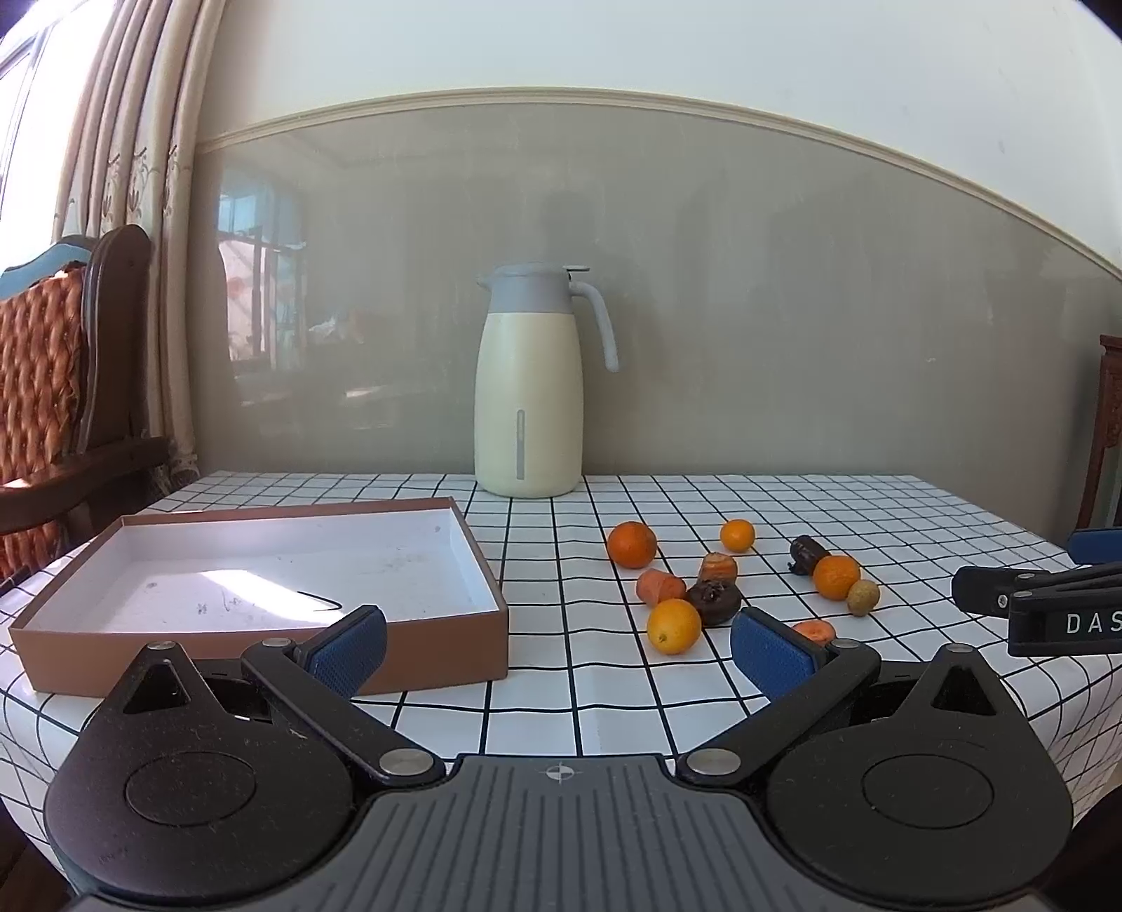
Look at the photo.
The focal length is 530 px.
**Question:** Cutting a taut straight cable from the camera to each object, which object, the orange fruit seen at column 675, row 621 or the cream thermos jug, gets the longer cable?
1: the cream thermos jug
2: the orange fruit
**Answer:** 1

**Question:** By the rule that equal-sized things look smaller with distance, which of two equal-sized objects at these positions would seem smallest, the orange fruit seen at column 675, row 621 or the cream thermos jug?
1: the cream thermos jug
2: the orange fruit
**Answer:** 1

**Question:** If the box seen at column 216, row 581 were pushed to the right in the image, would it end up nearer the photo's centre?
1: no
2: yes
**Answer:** 2

